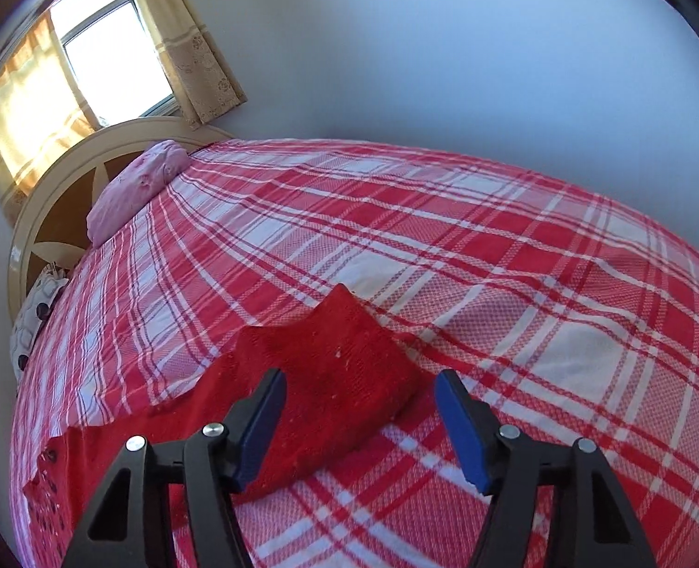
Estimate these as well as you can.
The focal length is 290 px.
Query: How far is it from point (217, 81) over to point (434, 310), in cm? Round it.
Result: About 163 cm.
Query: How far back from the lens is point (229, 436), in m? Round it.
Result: About 0.07 m.
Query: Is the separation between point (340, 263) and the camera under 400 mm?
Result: Yep.
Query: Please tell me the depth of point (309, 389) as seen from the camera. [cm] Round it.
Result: About 15 cm.
